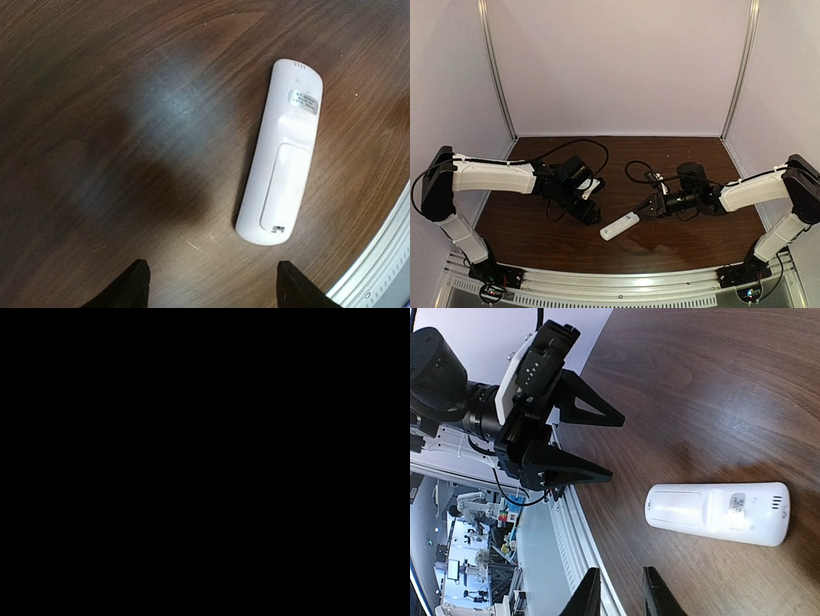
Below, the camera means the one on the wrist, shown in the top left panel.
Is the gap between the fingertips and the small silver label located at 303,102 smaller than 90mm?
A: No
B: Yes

A

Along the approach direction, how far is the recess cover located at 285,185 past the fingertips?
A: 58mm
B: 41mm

A

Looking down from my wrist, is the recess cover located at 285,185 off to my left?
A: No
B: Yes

A

